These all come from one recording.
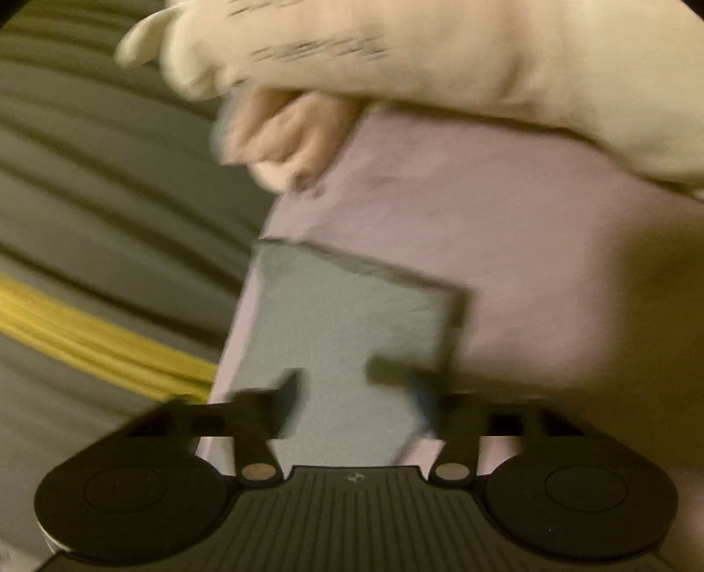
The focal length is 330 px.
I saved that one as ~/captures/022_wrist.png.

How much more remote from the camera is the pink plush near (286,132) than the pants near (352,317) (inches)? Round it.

3

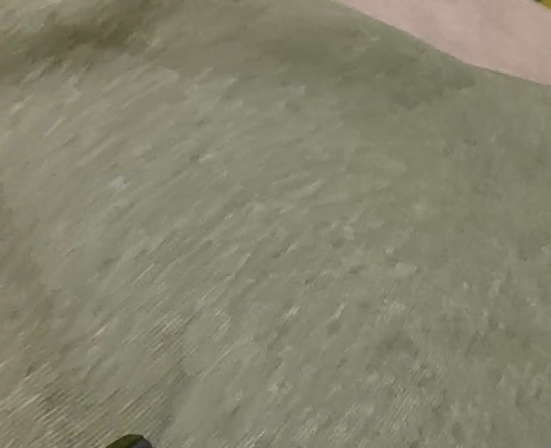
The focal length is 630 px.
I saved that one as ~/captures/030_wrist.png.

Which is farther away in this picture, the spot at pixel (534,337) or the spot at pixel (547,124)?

spot at pixel (547,124)

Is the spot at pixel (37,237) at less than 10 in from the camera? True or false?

true

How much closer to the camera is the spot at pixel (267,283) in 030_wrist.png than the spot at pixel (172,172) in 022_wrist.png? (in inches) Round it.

28

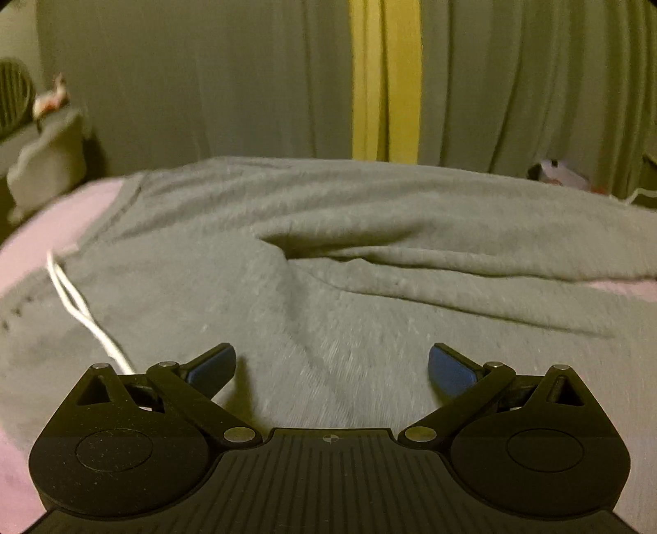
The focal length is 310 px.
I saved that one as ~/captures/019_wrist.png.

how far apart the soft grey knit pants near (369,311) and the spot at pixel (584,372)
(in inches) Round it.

6

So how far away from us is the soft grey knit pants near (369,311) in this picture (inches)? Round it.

7

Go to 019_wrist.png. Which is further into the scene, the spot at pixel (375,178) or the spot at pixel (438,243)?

spot at pixel (375,178)

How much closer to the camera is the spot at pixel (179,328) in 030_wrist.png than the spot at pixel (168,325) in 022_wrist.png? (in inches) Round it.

34

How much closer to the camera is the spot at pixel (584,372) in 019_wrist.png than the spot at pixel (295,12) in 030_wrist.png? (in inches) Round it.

5

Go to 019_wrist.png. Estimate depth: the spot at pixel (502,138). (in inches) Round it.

36

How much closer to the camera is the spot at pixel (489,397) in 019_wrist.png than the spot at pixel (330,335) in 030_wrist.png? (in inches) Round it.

4

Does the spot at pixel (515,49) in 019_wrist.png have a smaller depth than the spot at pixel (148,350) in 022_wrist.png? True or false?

true

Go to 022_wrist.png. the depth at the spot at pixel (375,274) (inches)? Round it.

8

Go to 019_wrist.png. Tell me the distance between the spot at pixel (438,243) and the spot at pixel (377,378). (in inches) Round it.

4

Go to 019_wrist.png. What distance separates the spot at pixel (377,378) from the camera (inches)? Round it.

6

